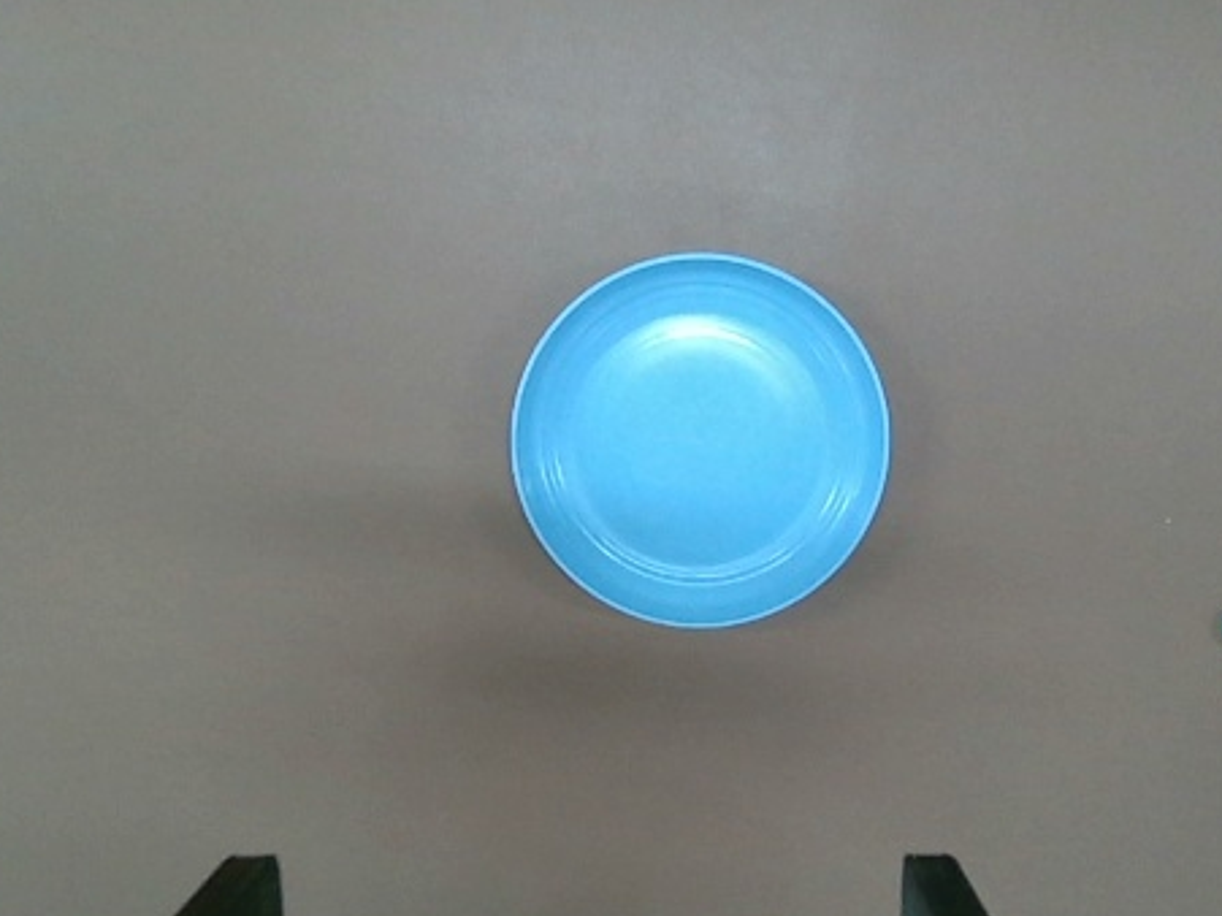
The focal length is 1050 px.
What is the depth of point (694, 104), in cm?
54.3
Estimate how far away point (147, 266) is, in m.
0.558
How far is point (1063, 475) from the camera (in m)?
0.576
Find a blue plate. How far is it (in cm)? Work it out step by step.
Position in the image: (697, 440)
Edge pixels: (513, 440), (887, 440)
Span in pixels = 887 - 513 = 374 px
Actual span ≈ 19.6 cm
Distance = focal length * actual span / span in pixels = 1050 * 19.6 / 374 = 55.0 cm
